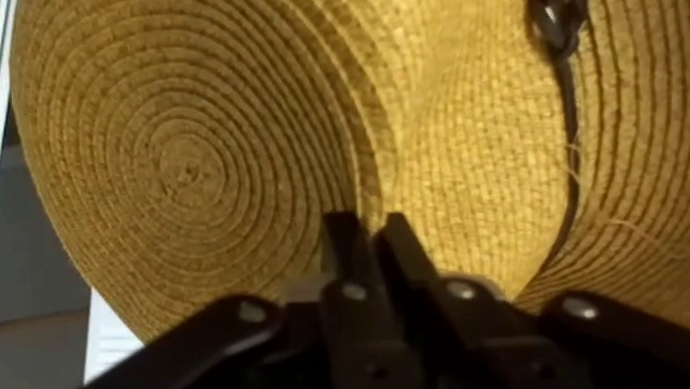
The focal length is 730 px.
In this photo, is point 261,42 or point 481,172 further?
point 481,172

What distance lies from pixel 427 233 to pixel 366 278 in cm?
6.3

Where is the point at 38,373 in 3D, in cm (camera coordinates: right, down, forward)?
(-86.3, 50.7, 197.5)

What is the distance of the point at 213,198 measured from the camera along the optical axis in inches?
7.47

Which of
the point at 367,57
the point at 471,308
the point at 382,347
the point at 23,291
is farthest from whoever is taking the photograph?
the point at 23,291

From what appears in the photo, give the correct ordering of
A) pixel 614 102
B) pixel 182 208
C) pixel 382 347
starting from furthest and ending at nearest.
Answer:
pixel 614 102
pixel 182 208
pixel 382 347

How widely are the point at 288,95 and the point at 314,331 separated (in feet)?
0.21

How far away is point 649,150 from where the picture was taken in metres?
0.24

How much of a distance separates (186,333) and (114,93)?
89mm

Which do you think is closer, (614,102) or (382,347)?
(382,347)

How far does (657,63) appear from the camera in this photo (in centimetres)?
23.2

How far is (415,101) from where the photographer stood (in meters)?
0.17

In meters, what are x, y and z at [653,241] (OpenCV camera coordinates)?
(0.097, 0.015, 0.251)

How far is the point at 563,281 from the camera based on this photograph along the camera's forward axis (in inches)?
10.05

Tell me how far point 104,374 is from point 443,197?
11.6 cm

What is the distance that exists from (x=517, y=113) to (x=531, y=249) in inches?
1.59

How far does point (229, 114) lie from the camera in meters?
0.18

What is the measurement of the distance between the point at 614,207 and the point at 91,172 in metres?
0.16

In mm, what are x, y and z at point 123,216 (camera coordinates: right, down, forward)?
(-62, 6, 200)

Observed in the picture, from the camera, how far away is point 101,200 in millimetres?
199

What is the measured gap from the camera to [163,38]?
0.17m

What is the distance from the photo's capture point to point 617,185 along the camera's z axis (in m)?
0.24
